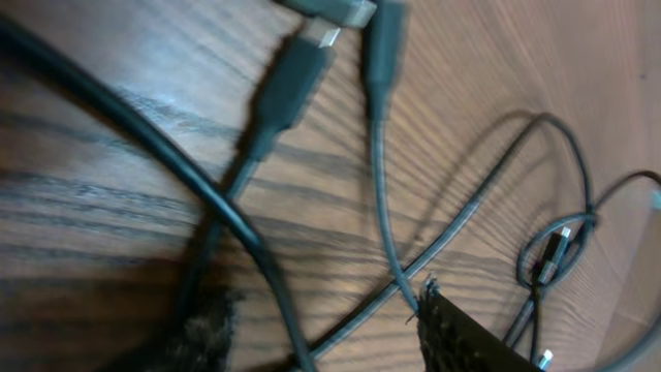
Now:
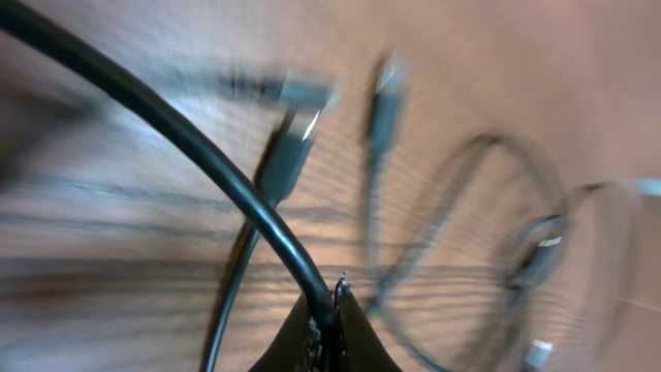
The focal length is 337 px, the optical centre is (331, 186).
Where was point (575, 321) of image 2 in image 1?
[575, 332]
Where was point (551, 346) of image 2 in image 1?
[551, 356]
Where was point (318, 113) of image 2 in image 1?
[340, 27]
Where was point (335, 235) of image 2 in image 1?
[345, 193]
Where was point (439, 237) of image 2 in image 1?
[466, 219]
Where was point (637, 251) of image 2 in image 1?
[643, 267]
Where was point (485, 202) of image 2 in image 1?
[514, 186]
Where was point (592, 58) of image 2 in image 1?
[641, 47]
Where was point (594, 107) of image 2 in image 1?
[632, 104]
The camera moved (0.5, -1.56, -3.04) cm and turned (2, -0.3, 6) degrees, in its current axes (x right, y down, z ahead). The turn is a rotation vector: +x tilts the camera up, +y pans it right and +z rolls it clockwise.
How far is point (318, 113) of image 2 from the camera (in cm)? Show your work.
In image 1: (340, 27)
Lens distortion: small
With the camera's turn undone = (340, 27) rotated by (-2, 0.3, -6) degrees = (326, 41)
Parallax in y = 41 - 113 = -72 px
Pixels from centre = 41 - 186 = -145 px
Depth = (focal length * move down - pixels from centre * move ahead) / parallax = (337 * (-1.56) - (-145) * (-3.04)) / (-72) = (-525.72 - 440.8) / (-72) = -966.52 / (-72) = 13.4 cm
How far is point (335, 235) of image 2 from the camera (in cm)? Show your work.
In image 1: (345, 193)
Lens distortion: small
With the camera's turn undone = (345, 193) rotated by (-2, 0.3, -6) degrees = (348, 203)
Parallax in y = 203 - 235 = -32 px
Pixels from centre = 203 - 186 = 17 px
Depth = (focal length * move down - pixels from centre * move ahead) / parallax = (337 * (-1.56) - 17 * (-3.04)) / (-32) = (-525.72 - (-51.68)) / (-32) = -474.04 / (-32) = 14.8 cm
